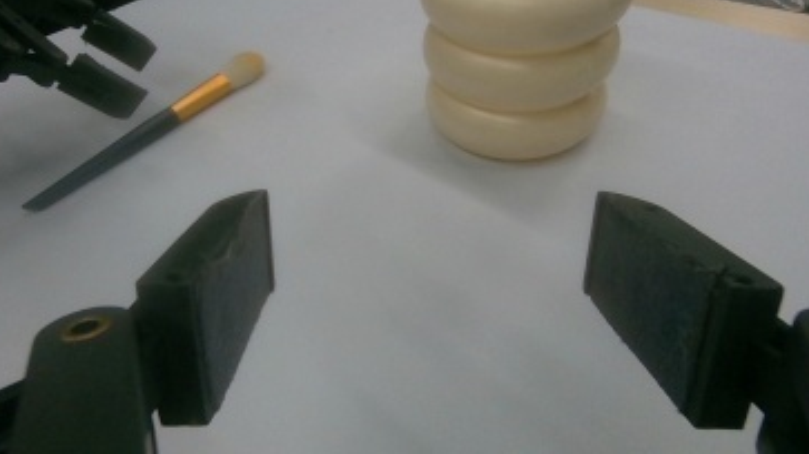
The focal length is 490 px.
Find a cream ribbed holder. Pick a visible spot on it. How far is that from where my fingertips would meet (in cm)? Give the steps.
Where the fingertips would meet: pixel (423, 215), depth ≈ 11.2 cm
Cream ribbed holder: pixel (524, 43), depth ≈ 21.8 cm
Forward = object depth - fingertip depth = 21.8 - 11.2 = 10.6 cm
Right of the fingertips ≈ 5.4 cm
Down from the fingertips ≈ -7.1 cm
Straight-line distance = √(forward² + right² + down²) = √(10.6² + 5.4² + (-7.1)²) = 13.9 cm
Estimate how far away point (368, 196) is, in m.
0.26
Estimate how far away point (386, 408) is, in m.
0.18
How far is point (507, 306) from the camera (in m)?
0.21
